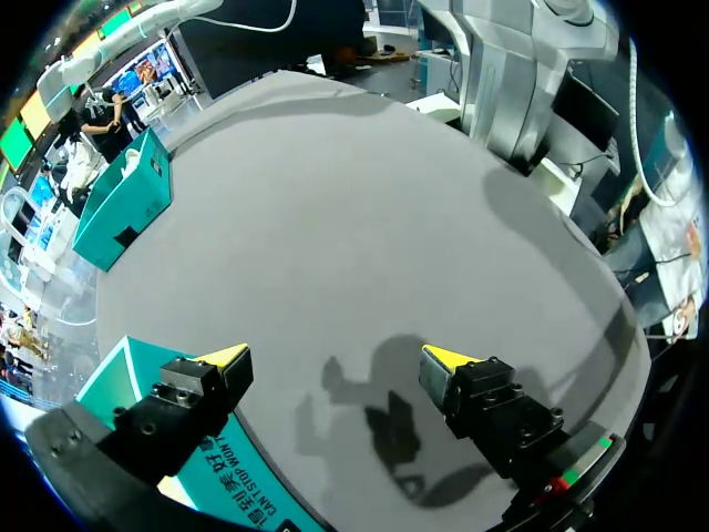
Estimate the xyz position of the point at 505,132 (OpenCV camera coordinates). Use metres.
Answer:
(0.521, -0.427, 0.538)

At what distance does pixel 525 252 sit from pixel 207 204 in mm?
570

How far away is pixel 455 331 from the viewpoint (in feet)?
0.800

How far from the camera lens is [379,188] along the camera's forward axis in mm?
354

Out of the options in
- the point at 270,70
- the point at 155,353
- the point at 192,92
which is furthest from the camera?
the point at 192,92

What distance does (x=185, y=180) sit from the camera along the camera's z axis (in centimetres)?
47.3

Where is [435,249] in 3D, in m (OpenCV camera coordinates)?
(0.120, -0.018, 0.294)

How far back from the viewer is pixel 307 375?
0.810 feet

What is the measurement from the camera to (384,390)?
0.228 metres

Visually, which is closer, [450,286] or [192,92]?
[450,286]

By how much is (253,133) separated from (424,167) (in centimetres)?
43.7

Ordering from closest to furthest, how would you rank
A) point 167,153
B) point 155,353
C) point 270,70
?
point 155,353
point 167,153
point 270,70

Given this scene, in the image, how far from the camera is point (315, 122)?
0.479 meters

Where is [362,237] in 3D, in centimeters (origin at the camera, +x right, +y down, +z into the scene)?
(2.4, -3.6, 31.8)

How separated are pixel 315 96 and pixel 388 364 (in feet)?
2.276

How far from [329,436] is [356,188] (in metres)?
0.347

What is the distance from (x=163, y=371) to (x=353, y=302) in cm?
23.2

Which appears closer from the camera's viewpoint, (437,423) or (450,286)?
(437,423)

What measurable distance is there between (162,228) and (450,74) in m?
1.354

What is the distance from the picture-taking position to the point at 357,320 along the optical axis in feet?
0.881

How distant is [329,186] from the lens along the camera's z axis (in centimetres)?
37.1

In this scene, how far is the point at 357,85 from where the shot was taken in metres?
2.232

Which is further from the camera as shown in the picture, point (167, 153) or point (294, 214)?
point (167, 153)
